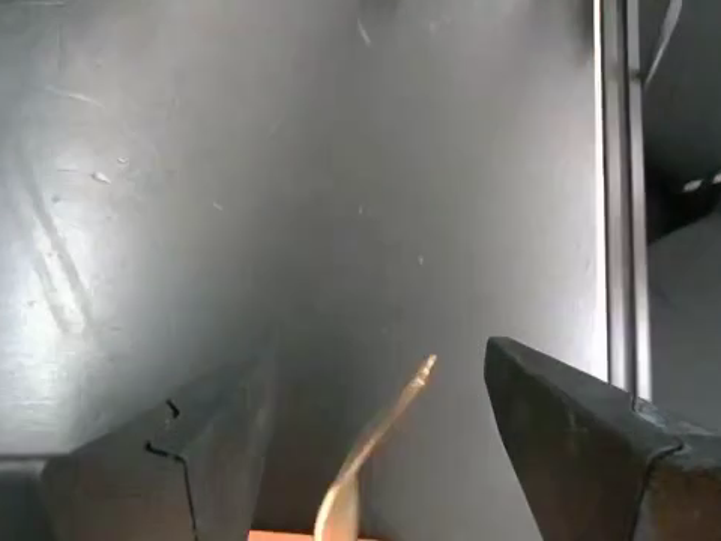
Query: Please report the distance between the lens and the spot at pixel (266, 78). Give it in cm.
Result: 18.1
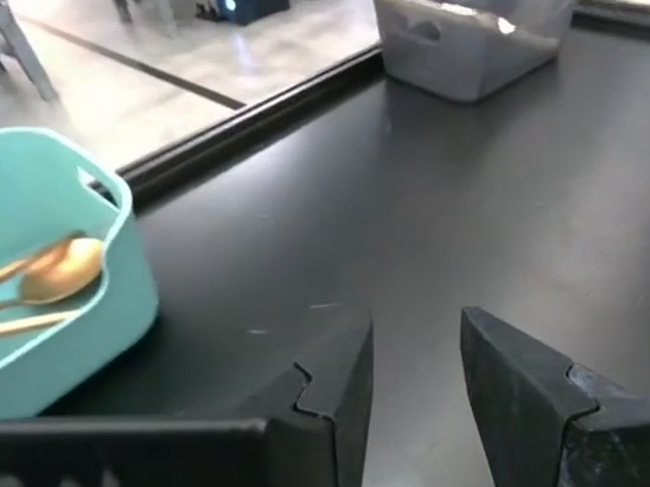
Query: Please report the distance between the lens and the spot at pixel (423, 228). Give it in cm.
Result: 30.3
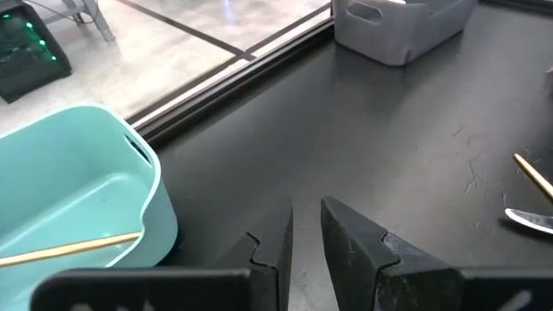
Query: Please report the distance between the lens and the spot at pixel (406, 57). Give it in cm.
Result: 37.5
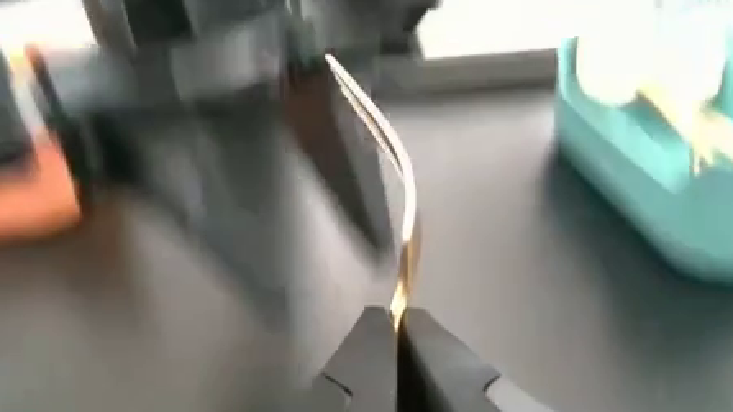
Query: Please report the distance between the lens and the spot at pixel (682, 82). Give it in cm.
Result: 39.6
